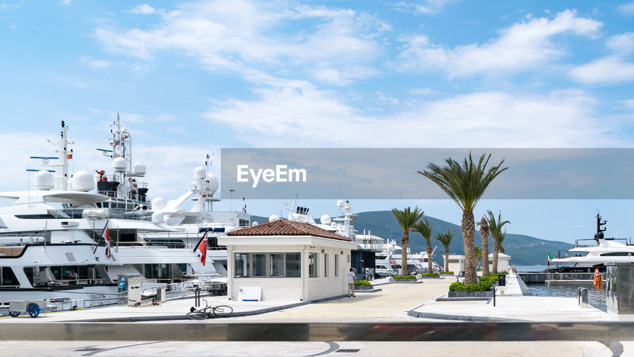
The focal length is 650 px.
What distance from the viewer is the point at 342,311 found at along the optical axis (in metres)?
25.7

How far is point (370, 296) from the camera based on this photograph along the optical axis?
1460 inches

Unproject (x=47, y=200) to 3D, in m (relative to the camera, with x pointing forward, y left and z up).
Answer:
(53.43, 21.63, -1.78)

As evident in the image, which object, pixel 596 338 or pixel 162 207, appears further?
pixel 162 207

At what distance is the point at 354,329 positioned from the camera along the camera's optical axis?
12.5 ft

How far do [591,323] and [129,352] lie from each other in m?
4.93

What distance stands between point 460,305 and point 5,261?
74.9ft

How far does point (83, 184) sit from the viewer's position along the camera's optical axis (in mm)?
53937

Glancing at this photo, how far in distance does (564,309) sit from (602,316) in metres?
3.70

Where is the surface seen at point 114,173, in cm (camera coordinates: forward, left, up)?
(6428, 1966, 47)

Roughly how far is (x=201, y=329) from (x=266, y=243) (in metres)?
26.6

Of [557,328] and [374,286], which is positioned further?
[374,286]

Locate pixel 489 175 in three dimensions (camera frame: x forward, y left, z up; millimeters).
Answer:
(38015, -10190, 165)

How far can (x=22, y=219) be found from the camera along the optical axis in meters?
49.6

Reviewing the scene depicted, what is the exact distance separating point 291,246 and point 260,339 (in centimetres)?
2666

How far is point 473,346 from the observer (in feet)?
13.2

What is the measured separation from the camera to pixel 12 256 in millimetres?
34148

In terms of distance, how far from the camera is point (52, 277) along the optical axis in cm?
3652

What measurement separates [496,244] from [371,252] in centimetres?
1307

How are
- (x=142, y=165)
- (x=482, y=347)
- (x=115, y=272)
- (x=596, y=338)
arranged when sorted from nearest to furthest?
(x=596, y=338), (x=482, y=347), (x=115, y=272), (x=142, y=165)

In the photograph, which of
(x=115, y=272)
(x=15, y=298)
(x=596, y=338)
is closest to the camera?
(x=596, y=338)

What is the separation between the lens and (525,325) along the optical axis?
365 centimetres

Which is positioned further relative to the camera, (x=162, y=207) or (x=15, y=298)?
(x=162, y=207)
